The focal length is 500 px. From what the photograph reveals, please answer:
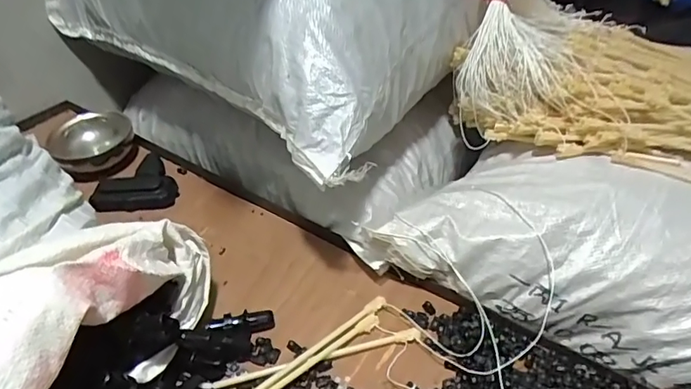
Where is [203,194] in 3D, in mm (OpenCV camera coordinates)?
(-190, 0, 671)

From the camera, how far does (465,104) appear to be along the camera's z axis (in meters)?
0.60

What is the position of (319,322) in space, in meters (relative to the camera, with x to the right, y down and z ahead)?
(-0.027, 0.130, 0.509)

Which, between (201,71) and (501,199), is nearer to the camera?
(501,199)

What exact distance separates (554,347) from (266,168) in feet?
1.28

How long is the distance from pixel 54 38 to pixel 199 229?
43.0 centimetres

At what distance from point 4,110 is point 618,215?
1.999 feet

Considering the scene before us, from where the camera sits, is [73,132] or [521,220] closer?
[521,220]

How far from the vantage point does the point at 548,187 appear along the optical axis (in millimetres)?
522

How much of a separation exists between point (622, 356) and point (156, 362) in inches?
17.45

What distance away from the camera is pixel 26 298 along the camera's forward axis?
324mm

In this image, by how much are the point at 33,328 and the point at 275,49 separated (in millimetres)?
300

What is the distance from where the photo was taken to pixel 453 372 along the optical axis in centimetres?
46.0

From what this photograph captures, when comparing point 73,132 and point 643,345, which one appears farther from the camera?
point 73,132

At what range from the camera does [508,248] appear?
49.2 cm

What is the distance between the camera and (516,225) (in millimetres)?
502

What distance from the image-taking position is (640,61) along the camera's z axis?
585mm

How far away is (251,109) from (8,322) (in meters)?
0.30

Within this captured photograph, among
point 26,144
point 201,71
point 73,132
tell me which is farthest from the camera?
point 73,132

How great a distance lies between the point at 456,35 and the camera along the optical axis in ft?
2.05

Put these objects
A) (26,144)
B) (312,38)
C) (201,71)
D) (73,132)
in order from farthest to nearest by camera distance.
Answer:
(73,132) > (201,71) > (26,144) > (312,38)

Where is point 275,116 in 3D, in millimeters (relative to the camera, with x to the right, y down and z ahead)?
(-70, -78, 500)

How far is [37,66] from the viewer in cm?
79.6
